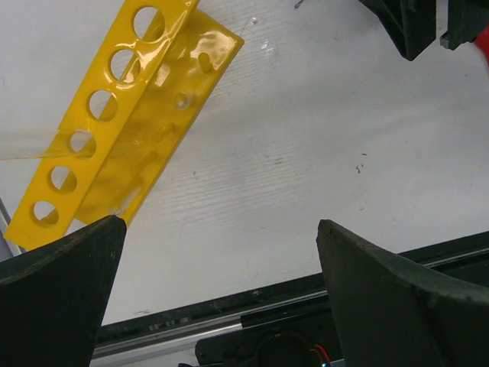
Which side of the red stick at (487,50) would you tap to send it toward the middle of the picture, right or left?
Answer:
Right.
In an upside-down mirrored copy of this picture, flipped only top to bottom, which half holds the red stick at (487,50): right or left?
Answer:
Right.
